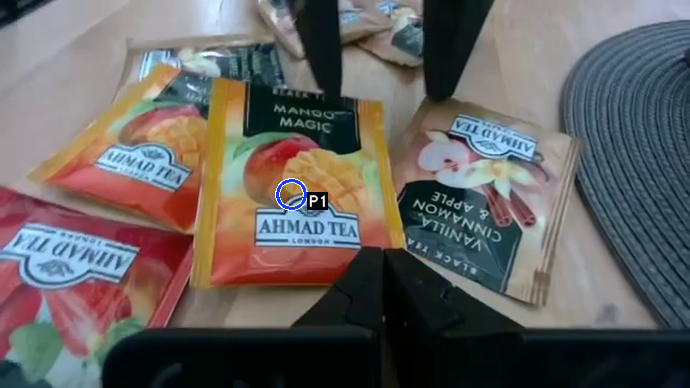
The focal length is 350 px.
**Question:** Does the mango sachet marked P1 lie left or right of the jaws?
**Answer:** For the mango sachet marked P1, it's left.

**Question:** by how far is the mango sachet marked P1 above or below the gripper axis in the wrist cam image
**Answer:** Just 18 mm up.

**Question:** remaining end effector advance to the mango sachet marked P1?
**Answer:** I'd say 7 mm.

